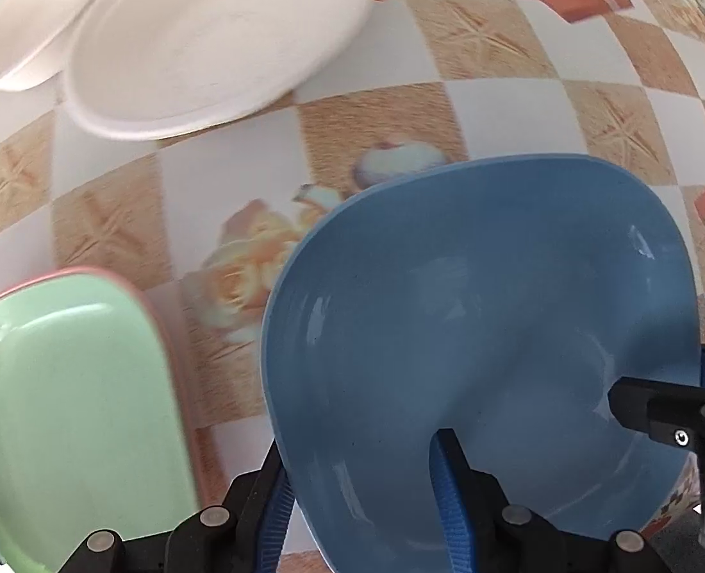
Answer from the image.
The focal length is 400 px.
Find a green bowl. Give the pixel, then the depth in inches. (72, 418), 6.3 inches
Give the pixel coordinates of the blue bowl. (475, 316)
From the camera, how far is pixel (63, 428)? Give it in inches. Roughly 6.3 inches
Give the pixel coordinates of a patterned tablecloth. (507, 58)
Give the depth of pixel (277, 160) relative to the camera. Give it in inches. Roughly 7.1 inches
